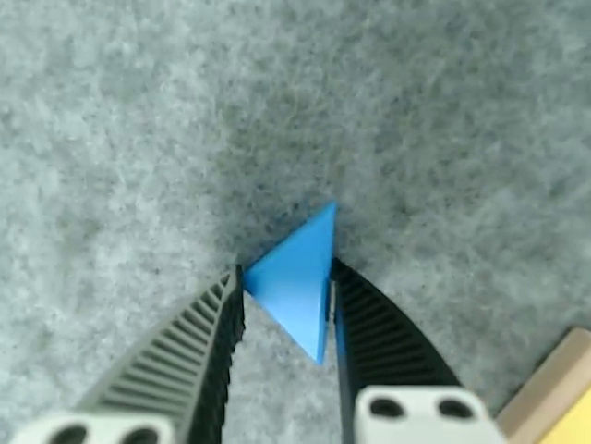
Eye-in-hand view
Say how far the tray at <553, 389> is from the point at <389, 253>. Answer in centimetres.
6.7
For the tray at <553, 389> and the point at <348, 35>, how much farther from the camera is the first? Answer in centimetres.
3.1
what depth is the light blue triangle at <297, 277> at
Answer in centimetres.
11.3
Of the point at <440, 368> and the point at <389, 253>, which is a longer way from the camera?
point at <389, 253>
Let me know the depth of the point at <35, 35>. Answer in centimetres.
9.2
